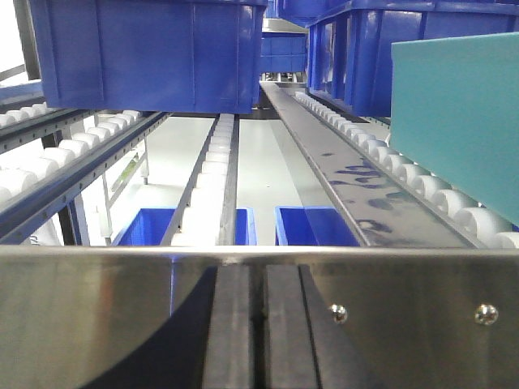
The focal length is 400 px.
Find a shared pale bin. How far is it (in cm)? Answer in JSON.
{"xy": [181, 56], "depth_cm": 59.8}
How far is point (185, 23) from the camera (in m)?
0.58
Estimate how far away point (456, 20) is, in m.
0.60
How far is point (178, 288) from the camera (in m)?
0.16
